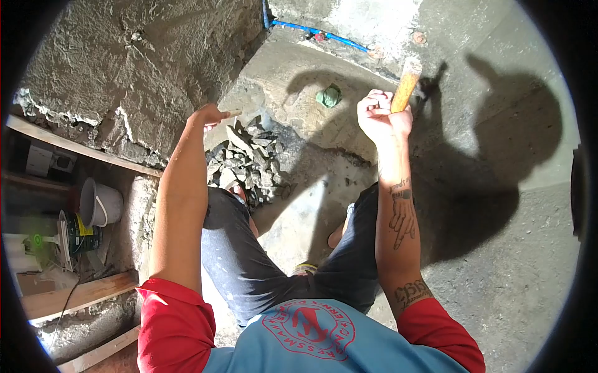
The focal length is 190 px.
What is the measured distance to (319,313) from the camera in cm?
28.7

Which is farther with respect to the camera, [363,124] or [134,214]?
[134,214]

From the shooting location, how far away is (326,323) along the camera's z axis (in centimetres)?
25.0

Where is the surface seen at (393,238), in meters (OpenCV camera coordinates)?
(0.173, 0.078, 0.289)

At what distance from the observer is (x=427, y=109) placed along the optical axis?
0.690m

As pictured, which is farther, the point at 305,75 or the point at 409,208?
the point at 305,75

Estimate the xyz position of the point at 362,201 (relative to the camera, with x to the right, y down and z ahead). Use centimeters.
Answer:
(15.3, 1.9, 39.9)

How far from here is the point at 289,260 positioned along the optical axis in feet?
2.565

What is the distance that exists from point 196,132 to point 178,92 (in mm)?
414

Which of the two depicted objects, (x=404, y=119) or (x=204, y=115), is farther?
(x=204, y=115)

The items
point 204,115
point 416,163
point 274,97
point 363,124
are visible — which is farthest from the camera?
point 274,97

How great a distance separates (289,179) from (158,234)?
2.116 feet

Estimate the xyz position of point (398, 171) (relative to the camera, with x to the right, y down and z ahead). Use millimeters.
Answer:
(172, -34, 275)

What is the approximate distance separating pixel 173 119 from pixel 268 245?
663mm

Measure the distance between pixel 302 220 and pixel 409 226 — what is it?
54.4 centimetres

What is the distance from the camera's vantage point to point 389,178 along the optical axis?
284 mm

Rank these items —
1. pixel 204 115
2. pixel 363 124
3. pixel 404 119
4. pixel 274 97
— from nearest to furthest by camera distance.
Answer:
pixel 404 119 < pixel 363 124 < pixel 204 115 < pixel 274 97

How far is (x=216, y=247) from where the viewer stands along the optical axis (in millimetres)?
309

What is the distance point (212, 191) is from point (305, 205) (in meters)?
0.518

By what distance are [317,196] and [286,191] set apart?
13.2 cm

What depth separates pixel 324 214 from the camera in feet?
2.611

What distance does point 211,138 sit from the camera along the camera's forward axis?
0.837 m

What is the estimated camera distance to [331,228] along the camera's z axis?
0.777 metres
